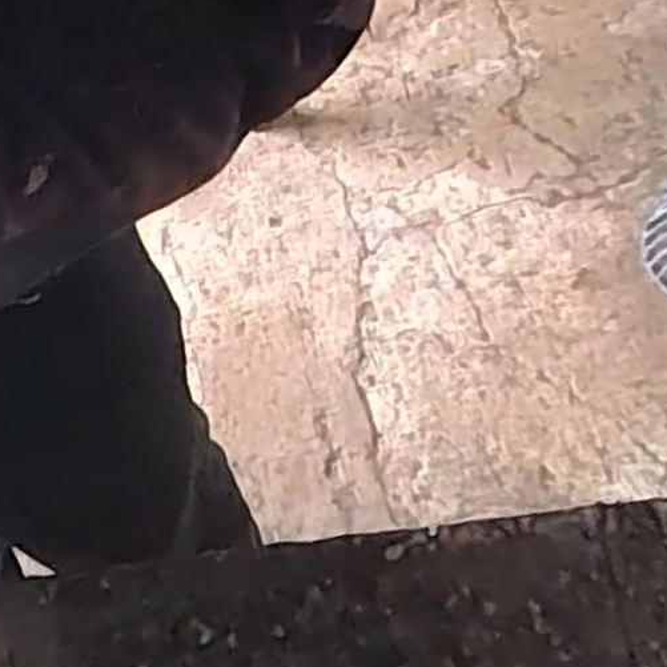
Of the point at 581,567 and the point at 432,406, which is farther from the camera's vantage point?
the point at 432,406

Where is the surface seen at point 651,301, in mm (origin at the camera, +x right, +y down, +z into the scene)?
(401, -48, 1323)

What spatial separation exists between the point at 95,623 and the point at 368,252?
1202 millimetres

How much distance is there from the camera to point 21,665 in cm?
18.9

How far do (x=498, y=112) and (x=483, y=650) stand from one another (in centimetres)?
140.0

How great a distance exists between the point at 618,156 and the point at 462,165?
0.738ft

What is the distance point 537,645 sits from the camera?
0.191 metres

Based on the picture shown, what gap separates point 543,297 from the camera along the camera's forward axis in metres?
1.340

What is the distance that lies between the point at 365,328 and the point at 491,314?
16.4 cm

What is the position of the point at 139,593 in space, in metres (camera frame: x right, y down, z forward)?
(-0.038, 0.049, 0.194)

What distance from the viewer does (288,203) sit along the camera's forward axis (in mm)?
1429

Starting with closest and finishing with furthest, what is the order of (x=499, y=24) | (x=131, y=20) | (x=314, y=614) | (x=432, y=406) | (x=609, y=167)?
(x=314, y=614), (x=131, y=20), (x=432, y=406), (x=609, y=167), (x=499, y=24)

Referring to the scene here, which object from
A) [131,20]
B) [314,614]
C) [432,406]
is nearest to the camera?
[314,614]

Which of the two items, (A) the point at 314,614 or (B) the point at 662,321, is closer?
(A) the point at 314,614

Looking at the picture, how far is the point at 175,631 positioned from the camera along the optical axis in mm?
189

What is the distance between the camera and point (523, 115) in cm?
151.0

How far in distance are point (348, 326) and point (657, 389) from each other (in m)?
0.378

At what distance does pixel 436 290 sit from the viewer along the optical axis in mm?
1337

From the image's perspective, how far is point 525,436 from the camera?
48.71 inches

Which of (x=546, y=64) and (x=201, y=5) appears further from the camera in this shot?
(x=546, y=64)

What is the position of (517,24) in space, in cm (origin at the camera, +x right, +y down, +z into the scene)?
(30.4, -51.3, 161.0)

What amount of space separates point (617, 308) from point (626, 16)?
604 mm

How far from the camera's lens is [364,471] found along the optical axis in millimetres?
1193
